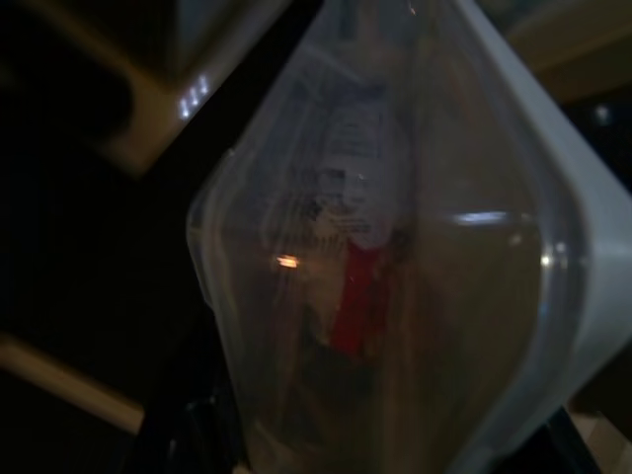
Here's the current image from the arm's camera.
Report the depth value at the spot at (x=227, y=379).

About 6.9 centimetres

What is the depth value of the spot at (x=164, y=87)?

About 81.2 centimetres

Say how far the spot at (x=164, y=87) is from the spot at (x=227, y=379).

About 86.5 centimetres

